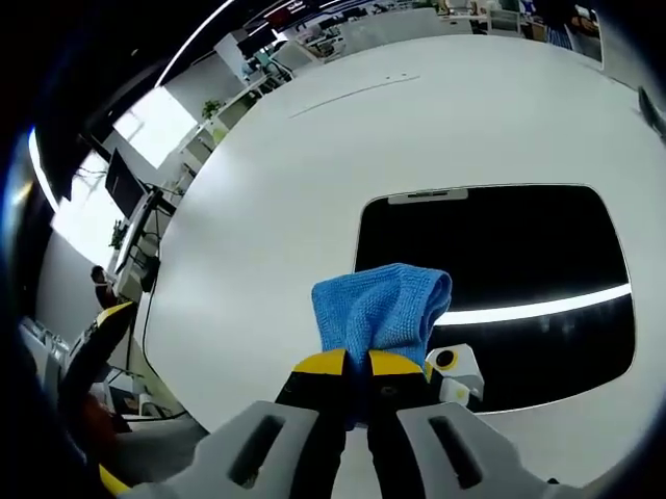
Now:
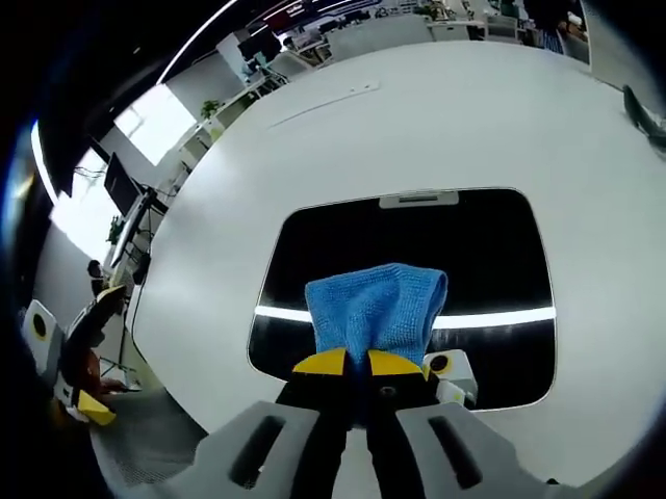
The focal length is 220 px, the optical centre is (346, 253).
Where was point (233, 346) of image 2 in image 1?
hidden
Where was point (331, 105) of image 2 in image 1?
[371, 91]
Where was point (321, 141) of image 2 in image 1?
[377, 126]
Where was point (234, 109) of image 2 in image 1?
[236, 109]
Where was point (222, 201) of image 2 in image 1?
[253, 192]
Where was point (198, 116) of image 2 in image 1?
[199, 118]
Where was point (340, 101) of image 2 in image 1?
[381, 87]
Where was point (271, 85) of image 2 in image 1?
[272, 84]
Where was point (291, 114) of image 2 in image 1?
[322, 101]
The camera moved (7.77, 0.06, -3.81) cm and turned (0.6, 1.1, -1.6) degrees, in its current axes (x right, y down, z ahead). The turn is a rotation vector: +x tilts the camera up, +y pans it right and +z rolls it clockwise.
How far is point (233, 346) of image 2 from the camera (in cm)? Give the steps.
In image 1: hidden, so can't triangulate
Estimated depth ≈ 18.0 cm
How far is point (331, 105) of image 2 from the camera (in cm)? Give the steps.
In image 1: (371, 91)
Lens distortion: too large to triangulate
Estimated depth ≈ 36.4 cm
